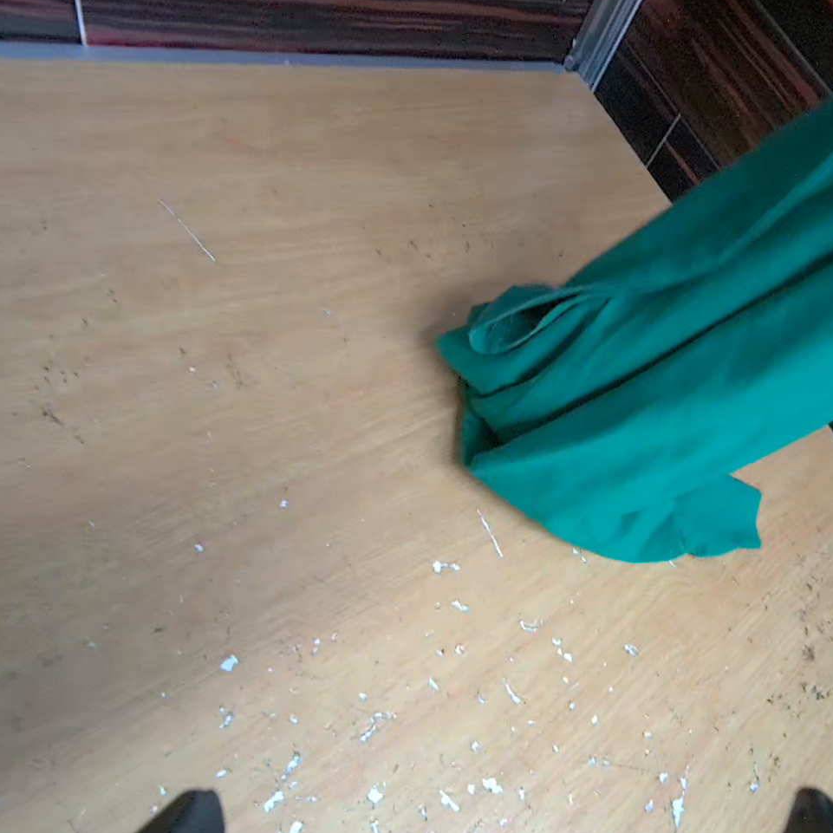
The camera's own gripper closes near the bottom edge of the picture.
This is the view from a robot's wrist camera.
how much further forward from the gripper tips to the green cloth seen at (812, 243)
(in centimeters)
18.3 cm
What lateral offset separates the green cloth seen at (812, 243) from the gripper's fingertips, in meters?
right by 0.136 m
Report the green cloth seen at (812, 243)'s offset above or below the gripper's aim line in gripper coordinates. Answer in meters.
up by 0.064 m
